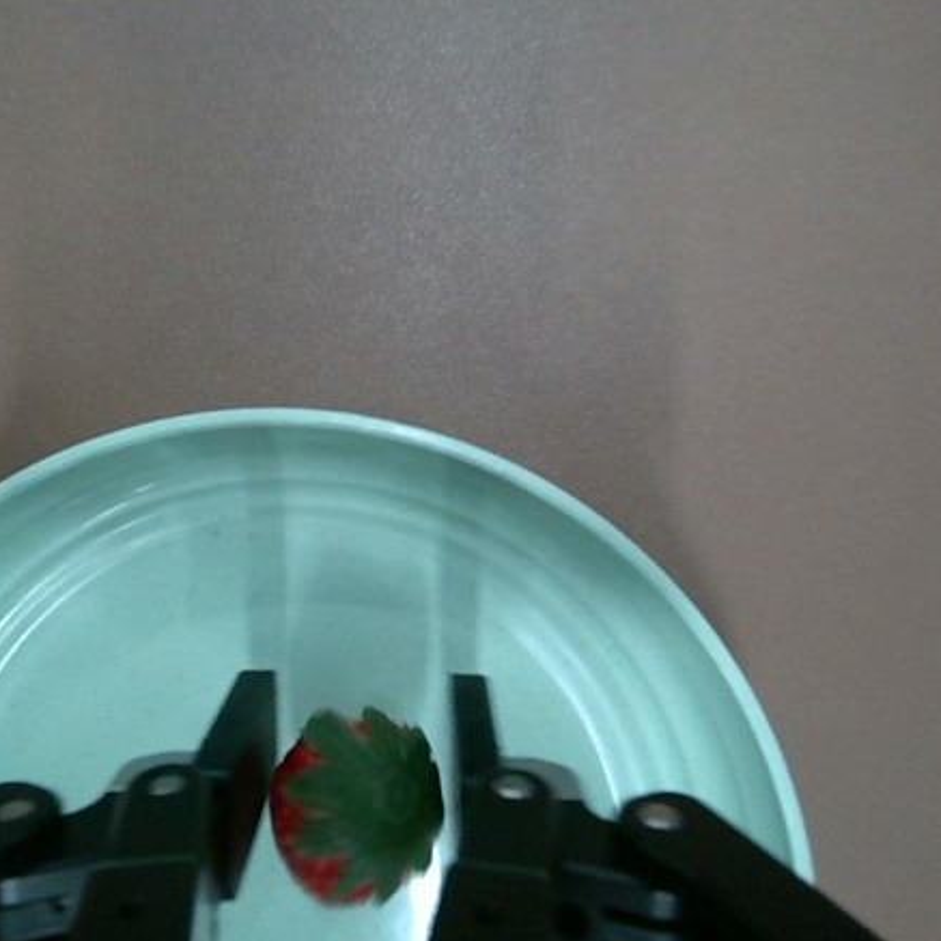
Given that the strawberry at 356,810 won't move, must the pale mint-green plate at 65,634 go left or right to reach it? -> right
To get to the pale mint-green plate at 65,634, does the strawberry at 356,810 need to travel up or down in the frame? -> up
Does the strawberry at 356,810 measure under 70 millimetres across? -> yes
